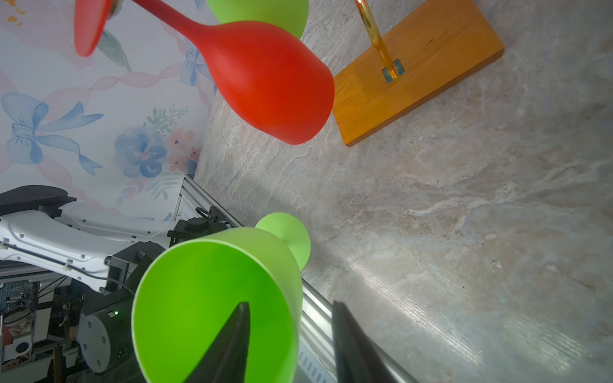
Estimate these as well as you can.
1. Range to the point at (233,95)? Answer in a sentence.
I'd estimate 162 mm.
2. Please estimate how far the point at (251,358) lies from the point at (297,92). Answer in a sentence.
I'd say 161 mm.
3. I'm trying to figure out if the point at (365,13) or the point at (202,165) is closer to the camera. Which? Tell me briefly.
the point at (365,13)
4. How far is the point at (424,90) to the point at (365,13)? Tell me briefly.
Approximately 150 mm.
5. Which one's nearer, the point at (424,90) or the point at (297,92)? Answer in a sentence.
The closer one is the point at (297,92).
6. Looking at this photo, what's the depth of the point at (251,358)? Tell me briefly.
Looks like 62 mm.
